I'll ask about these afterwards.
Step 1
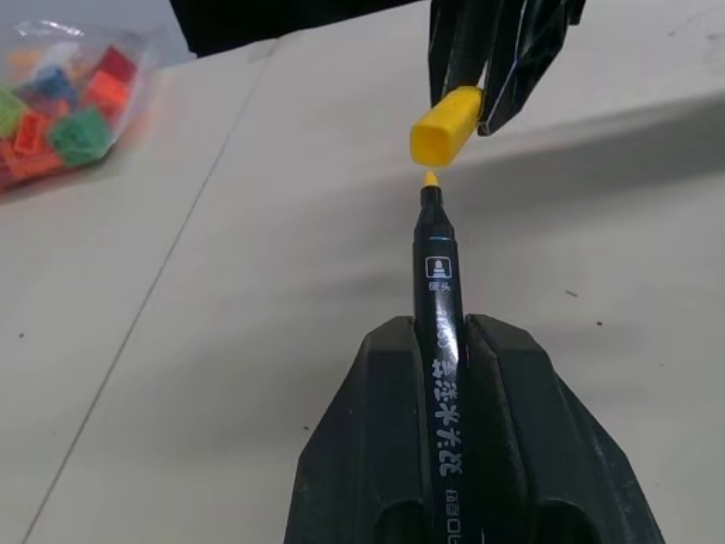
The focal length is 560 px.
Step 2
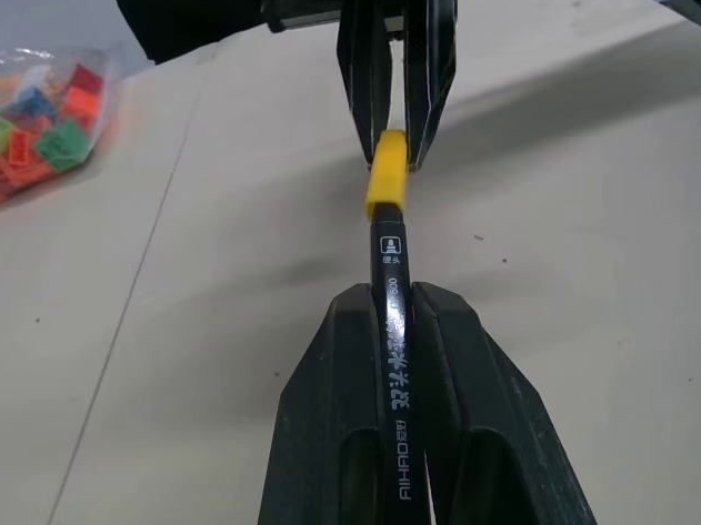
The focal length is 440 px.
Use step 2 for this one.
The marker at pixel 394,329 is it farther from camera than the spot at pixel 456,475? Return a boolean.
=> true
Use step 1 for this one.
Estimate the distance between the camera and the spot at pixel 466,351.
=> 8.8 cm
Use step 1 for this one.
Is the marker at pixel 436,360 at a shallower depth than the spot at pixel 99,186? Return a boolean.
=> true
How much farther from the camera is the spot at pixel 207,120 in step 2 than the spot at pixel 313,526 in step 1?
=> 35.9 cm
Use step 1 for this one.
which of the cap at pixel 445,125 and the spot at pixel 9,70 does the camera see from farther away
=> the spot at pixel 9,70
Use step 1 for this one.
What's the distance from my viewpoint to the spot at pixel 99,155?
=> 44.9 cm
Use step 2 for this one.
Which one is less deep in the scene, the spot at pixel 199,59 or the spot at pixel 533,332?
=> the spot at pixel 533,332
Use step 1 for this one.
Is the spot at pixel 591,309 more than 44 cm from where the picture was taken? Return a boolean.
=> false
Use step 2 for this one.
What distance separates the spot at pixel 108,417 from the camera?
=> 21.7 cm
